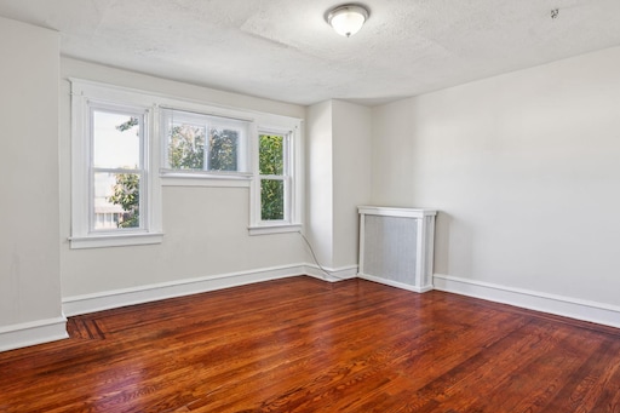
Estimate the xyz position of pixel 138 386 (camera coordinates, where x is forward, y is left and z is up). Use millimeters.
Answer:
(2132, 1034, -1084)

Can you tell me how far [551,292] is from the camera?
12.1 feet

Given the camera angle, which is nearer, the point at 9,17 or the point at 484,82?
the point at 9,17

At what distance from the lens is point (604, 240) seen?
3.38 m

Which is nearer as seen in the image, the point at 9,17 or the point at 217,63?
the point at 9,17

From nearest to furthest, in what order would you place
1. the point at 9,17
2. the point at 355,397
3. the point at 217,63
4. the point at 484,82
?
the point at 355,397
the point at 9,17
the point at 217,63
the point at 484,82

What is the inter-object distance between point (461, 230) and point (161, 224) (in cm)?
346

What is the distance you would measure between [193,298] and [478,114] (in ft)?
12.5

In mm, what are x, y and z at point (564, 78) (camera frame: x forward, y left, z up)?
(3560, -2414, 1225)

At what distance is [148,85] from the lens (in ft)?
12.3

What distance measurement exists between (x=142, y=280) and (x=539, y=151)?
430cm

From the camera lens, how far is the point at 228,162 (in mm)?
4515

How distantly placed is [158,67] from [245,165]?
1.58 metres

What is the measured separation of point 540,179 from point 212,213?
355cm

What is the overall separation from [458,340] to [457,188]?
2.02 meters

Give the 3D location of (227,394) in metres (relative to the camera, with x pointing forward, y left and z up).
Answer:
(2.09, 0.49, -1.09)

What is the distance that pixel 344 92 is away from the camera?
456 centimetres

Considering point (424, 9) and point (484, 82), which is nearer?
point (424, 9)

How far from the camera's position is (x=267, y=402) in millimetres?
2014

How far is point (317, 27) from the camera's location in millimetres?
2781

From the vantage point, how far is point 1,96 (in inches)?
98.0

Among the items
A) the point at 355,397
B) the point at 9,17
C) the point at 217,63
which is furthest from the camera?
the point at 217,63

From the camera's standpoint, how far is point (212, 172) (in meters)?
4.27
